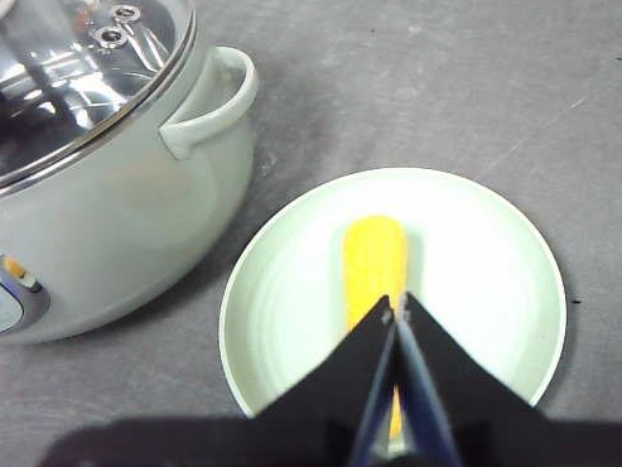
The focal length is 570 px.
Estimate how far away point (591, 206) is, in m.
0.398
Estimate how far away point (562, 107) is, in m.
0.462
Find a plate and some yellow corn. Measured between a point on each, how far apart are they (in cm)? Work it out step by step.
Plate: at (483, 273), depth ≈ 36.3 cm
Yellow corn: at (375, 248), depth ≈ 34.1 cm
Difference in the image plane ≈ 7.1 cm
Depth difference = 36.3 - 34.1 = 2.2 cm
Distance = √(difference in the image plane² + depth difference²) = √(7.1² + 2.2²) = 7.4 cm
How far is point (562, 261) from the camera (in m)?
0.372
